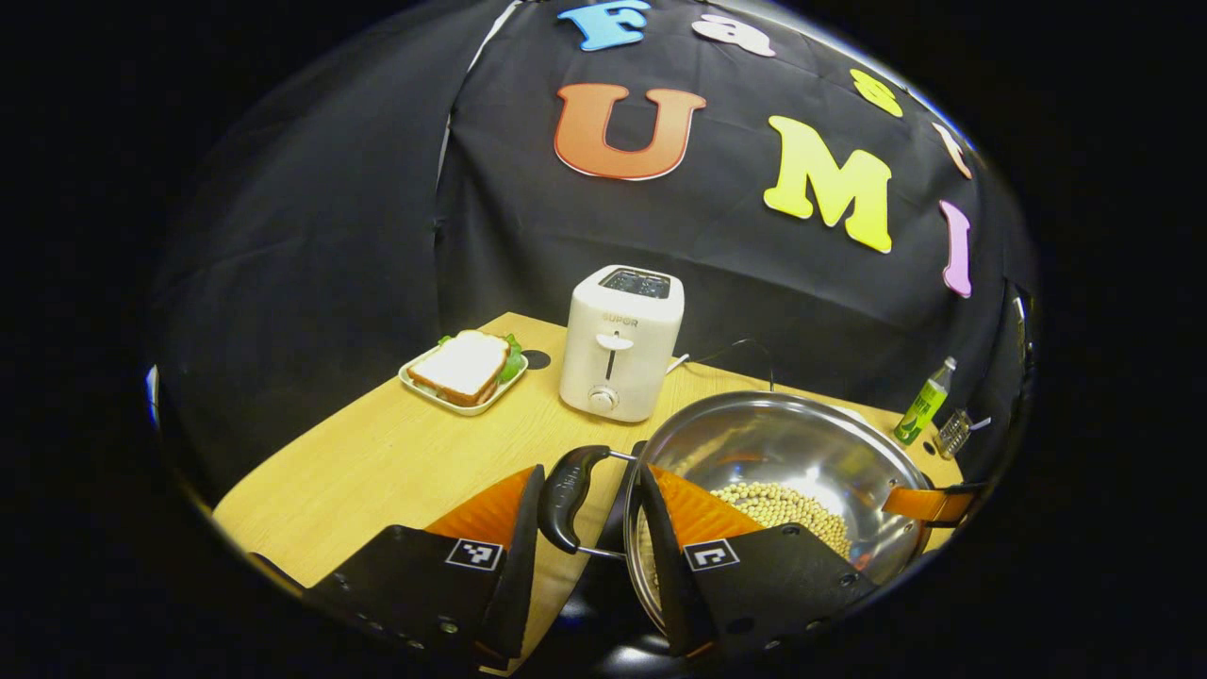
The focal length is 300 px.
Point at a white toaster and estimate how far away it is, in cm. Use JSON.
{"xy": [626, 303], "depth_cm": 28.7}
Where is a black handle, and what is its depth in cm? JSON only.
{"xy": [568, 484], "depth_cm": 13.1}
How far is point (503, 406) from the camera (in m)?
0.330
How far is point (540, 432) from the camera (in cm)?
30.3
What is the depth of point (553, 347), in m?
0.485
